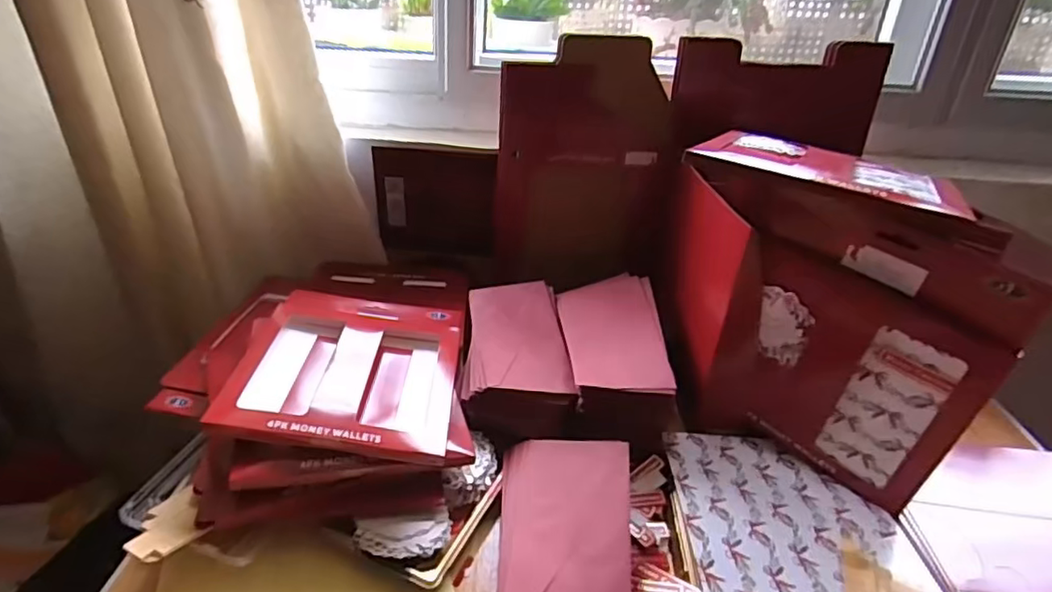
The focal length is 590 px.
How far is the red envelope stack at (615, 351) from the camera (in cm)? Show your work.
Edges: (621, 274), (650, 450)
True span ~ 19.1 cm
Apparent span = sqrt((650 - 621)**2 + (450 - 274)**2) = 178 px
Depth = focal length * true span / apparent span = 590 * 19.1 / 178 = 63.3 cm
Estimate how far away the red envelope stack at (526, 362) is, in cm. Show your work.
Edges: (517, 283), (517, 441)
True span ~ 17.3 cm
Apparent span = 441 - 283 = 158 px
Depth = focal length * true span / apparent span = 590 * 17.3 / 158 = 64.6 cm
